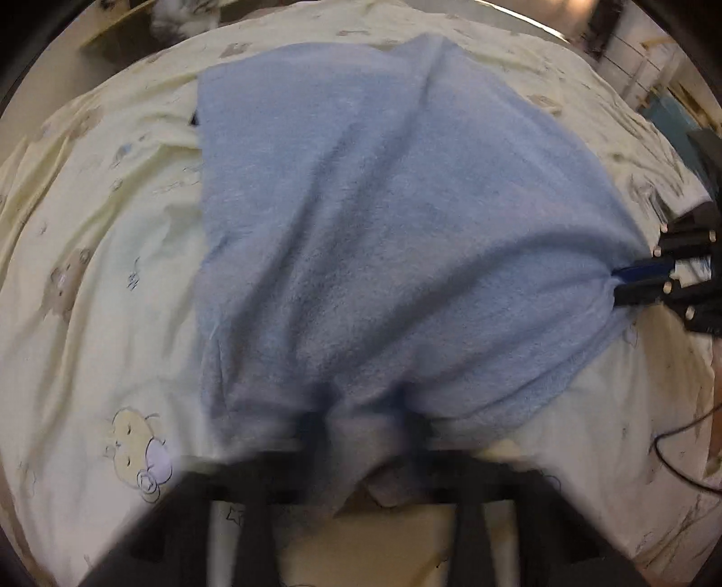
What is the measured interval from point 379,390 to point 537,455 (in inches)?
3.46

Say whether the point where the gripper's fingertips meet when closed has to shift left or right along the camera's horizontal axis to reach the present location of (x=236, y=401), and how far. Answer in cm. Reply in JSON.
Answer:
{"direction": "left", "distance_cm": 4.8}

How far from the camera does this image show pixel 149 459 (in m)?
0.08

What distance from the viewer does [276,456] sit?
0.09 meters

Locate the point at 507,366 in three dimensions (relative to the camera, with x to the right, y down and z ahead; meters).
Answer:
(0.062, 0.023, 0.107)

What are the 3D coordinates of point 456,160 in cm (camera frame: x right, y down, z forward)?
(5.4, -8.7, 13.6)

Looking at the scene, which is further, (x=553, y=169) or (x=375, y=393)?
(x=553, y=169)

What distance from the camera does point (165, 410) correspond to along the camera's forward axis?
0.305 ft

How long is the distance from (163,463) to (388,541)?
10.1cm

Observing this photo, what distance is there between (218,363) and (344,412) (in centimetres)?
5.2

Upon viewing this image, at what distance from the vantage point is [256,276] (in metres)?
0.10

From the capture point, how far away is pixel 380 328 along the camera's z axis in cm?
10.3

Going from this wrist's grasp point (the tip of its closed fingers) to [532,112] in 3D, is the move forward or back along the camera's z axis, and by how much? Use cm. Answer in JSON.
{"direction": "forward", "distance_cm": 3.4}

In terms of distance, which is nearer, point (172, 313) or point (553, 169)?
point (172, 313)

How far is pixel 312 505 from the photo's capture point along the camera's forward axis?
0.09 m

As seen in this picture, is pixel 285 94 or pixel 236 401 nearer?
pixel 236 401

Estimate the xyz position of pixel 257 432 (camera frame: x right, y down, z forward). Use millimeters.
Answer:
(-40, 46, 94)

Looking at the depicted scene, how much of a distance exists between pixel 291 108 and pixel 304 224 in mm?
97

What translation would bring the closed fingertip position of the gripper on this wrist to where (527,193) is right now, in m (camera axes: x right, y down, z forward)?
(0.099, -0.106, 0.003)

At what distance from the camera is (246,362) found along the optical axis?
0.10 metres

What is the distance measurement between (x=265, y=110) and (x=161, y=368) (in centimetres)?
16.2

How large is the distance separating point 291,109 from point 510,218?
14.6 centimetres

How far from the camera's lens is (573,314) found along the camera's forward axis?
118 mm

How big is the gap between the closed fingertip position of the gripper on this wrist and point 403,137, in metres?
0.14

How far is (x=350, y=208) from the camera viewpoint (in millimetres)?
118
